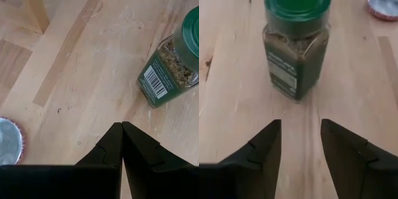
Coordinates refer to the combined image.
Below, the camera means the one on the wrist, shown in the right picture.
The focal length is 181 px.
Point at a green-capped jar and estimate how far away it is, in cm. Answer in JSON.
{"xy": [297, 46], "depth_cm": 12.8}
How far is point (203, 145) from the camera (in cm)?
18.2
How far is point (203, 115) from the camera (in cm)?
19.6
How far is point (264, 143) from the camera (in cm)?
7.4
